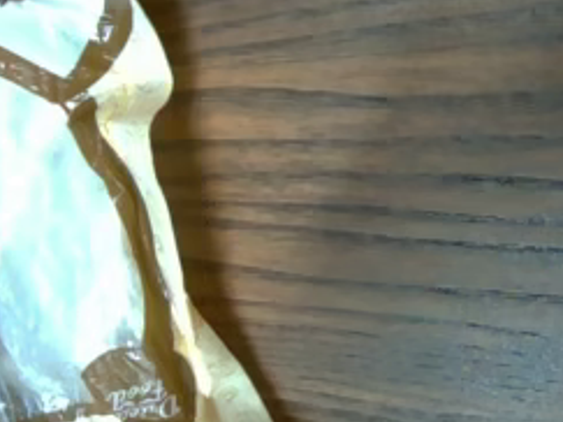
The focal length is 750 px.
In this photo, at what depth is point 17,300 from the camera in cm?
14.1

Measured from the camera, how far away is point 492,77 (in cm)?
11.1

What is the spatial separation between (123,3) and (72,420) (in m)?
0.08

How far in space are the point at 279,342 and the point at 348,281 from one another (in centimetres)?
2.3

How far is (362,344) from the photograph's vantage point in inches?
5.70

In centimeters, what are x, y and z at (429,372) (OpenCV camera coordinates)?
(2.9, 3.1, 14.1)

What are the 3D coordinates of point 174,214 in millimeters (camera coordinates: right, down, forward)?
(-20, 1, 148)

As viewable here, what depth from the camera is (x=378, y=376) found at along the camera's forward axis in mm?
147

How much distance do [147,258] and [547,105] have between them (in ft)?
0.24

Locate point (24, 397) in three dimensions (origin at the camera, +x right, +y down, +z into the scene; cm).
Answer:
(-4.8, 3.5, 15.0)

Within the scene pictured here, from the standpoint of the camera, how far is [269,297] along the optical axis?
0.488 feet

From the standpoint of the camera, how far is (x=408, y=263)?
13.2cm

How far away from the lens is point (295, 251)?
5.55 inches

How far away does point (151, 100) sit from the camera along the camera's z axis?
12.7 cm

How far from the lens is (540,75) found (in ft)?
0.35

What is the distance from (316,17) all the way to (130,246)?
5.0cm

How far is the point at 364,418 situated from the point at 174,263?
0.05 m

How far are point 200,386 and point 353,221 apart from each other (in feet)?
0.16
